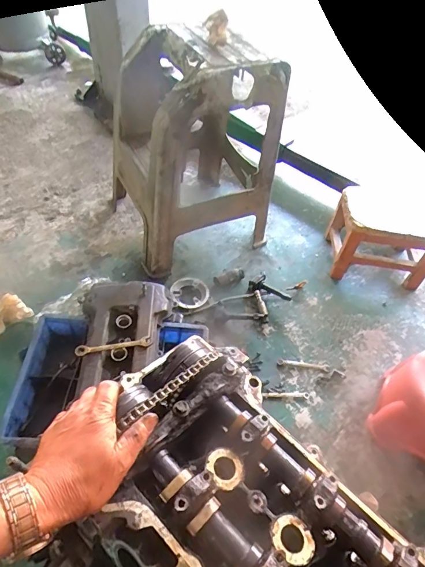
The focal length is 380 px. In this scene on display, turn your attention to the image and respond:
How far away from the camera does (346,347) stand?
1096 millimetres

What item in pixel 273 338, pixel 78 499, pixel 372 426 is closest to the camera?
pixel 78 499

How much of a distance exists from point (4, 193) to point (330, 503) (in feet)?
4.89

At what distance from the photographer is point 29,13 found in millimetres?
1794

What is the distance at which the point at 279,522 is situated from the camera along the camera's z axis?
1.204ft

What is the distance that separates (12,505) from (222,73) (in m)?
0.90

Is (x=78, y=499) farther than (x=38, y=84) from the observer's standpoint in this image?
No

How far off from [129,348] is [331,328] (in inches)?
24.25

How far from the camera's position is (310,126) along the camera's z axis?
180.6 cm

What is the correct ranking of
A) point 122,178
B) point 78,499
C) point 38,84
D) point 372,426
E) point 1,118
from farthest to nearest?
point 38,84 > point 1,118 > point 122,178 > point 372,426 > point 78,499

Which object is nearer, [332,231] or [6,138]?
[332,231]

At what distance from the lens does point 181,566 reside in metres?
0.33

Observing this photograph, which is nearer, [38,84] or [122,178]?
[122,178]

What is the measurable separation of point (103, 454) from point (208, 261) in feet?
3.25

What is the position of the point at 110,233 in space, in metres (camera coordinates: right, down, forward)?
(-0.360, -0.177, 1.337)

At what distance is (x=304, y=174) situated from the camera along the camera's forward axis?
163.6 cm

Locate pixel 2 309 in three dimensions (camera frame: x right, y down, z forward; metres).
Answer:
(-0.577, 0.071, 1.040)

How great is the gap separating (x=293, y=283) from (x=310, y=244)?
19.6 centimetres

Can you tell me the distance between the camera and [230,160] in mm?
1465

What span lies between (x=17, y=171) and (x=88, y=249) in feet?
1.75

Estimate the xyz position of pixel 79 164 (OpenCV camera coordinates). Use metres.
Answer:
(-0.558, -0.497, 1.585)

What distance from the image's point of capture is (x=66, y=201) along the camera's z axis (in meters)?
1.41

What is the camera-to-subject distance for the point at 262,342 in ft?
3.61
